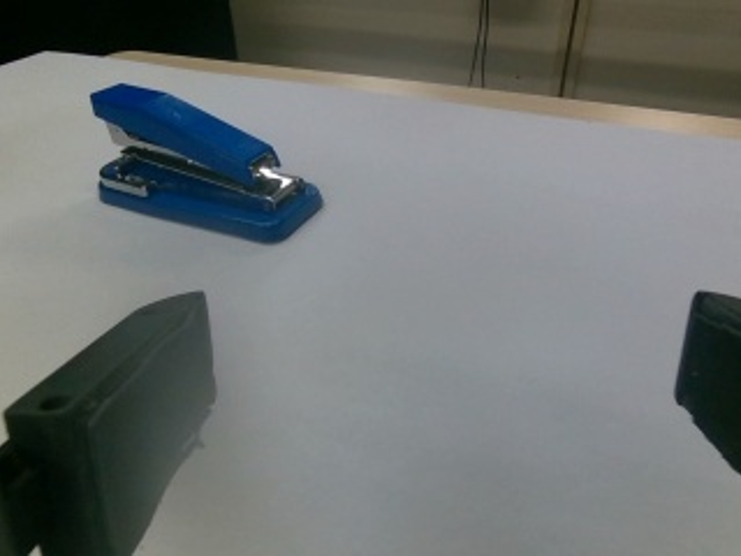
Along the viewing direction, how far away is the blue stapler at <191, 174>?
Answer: roughly 27.1 cm
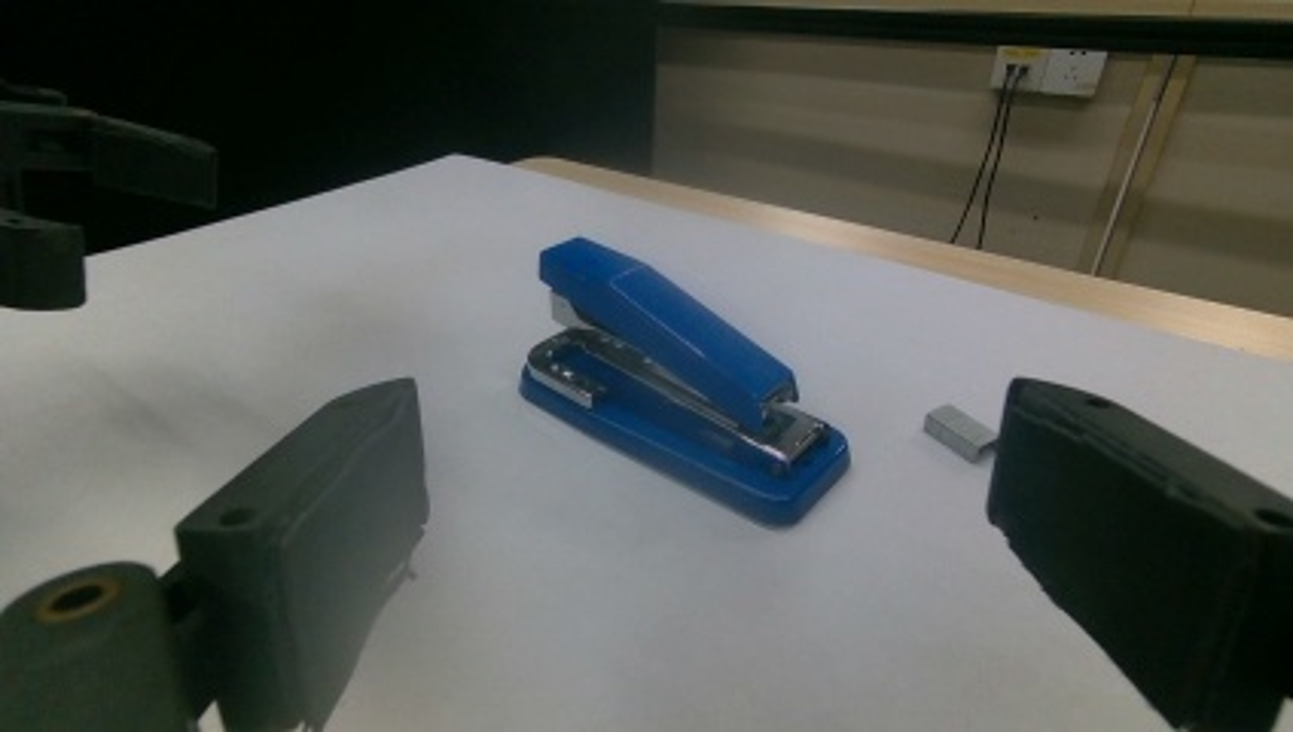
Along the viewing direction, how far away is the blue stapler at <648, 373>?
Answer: roughly 24.9 cm
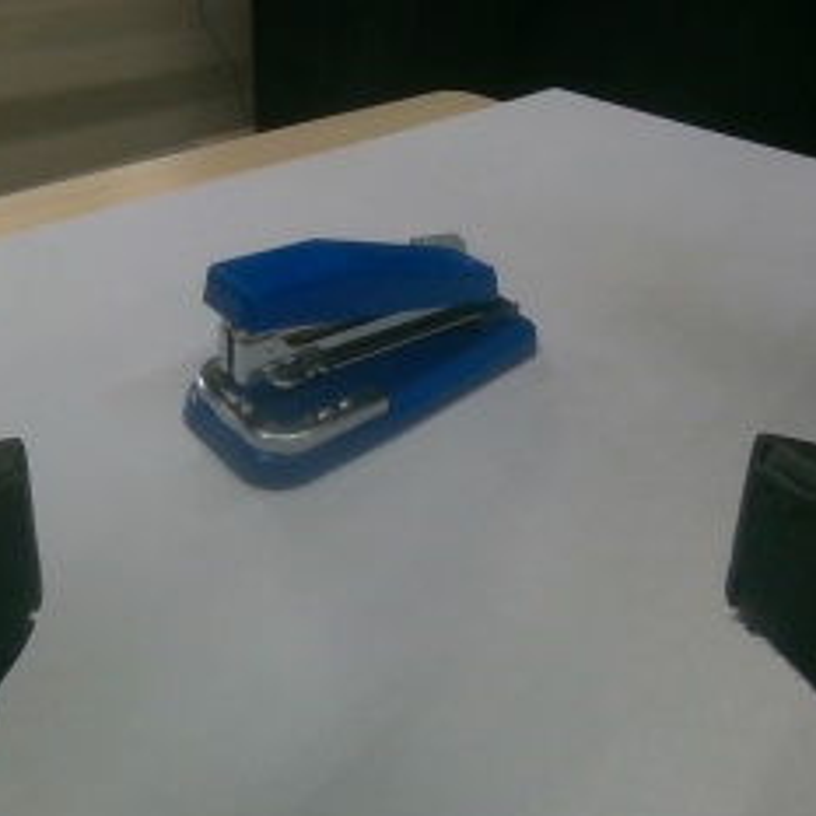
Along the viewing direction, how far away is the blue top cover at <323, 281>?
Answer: roughly 22.5 cm
